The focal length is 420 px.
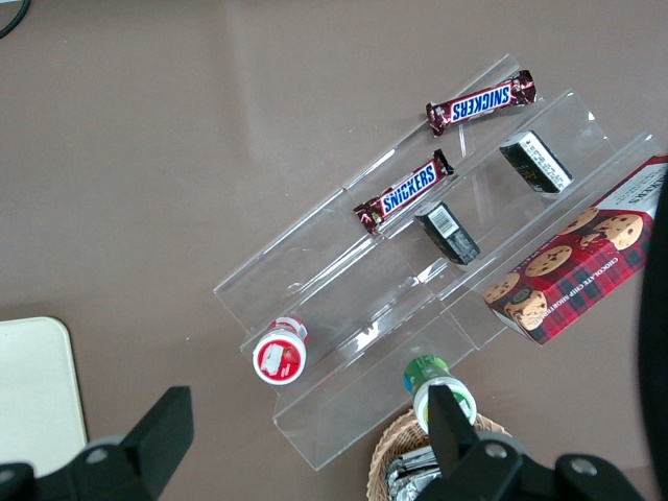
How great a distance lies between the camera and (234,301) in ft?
1.927

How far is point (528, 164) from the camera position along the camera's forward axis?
1.483 feet

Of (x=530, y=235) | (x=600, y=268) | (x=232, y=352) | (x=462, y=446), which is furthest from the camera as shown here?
(x=232, y=352)

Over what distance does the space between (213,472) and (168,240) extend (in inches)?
13.57

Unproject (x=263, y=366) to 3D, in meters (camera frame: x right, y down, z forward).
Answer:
(-0.079, 0.122, 0.424)

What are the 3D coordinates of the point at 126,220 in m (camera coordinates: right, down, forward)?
(-0.296, -0.037, 0.577)

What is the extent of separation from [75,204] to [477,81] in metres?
0.578

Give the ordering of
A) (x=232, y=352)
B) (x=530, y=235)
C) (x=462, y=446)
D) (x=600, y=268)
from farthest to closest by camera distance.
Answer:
(x=232, y=352)
(x=530, y=235)
(x=600, y=268)
(x=462, y=446)

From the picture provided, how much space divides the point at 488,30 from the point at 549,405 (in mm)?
539

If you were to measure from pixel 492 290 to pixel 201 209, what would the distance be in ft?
1.291

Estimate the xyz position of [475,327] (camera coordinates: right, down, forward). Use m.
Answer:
(0.156, 0.092, 0.479)

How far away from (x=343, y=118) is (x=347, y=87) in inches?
1.66

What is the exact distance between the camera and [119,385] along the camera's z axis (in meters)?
0.595

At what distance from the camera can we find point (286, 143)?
1.890 ft

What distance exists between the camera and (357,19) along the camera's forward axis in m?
0.564

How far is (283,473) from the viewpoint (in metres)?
0.612

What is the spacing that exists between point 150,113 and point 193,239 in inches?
7.09

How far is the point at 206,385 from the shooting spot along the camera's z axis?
0.597m

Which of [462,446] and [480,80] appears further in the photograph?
[480,80]

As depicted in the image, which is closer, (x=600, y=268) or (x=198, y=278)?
(x=600, y=268)

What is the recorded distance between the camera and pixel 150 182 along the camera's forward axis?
0.574m

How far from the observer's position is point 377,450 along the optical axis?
1.878 ft

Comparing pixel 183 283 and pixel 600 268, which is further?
pixel 183 283
